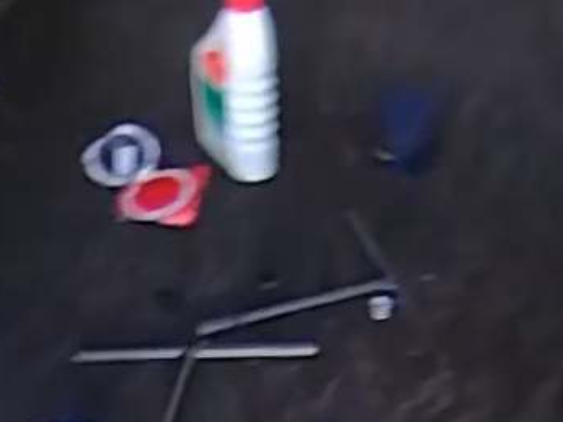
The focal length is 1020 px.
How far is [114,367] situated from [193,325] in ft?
0.235

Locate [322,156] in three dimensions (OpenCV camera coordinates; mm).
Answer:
(39, -53, 976)

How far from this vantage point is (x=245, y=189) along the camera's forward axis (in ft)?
3.160

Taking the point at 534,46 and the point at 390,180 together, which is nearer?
the point at 390,180

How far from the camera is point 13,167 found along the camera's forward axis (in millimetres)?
997

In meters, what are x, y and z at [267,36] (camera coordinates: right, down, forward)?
(-0.012, -0.152, 0.881)

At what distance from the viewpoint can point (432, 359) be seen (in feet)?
2.639

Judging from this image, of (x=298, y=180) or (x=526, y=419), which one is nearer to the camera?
(x=526, y=419)

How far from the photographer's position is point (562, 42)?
1.153 meters

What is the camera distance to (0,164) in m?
0.995

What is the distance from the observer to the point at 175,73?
1.191 m

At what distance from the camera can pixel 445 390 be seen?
78.2cm

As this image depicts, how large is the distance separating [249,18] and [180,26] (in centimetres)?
29.0

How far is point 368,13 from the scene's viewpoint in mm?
1360

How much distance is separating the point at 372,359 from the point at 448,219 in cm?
17.5

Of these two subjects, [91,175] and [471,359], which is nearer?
[471,359]

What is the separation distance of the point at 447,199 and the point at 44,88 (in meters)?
0.468

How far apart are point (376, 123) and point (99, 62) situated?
1.066 ft

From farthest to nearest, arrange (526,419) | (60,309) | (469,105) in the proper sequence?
(469,105) → (60,309) → (526,419)

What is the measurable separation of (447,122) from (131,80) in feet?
1.224

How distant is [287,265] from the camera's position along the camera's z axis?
86.3 cm

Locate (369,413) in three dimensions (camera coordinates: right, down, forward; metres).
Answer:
(0.063, 0.147, 0.768)

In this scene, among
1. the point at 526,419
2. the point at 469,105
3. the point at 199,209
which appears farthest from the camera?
the point at 469,105
